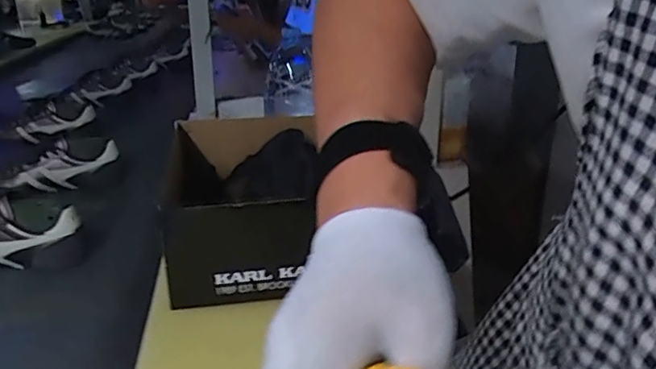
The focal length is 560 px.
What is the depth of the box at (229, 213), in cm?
74.5
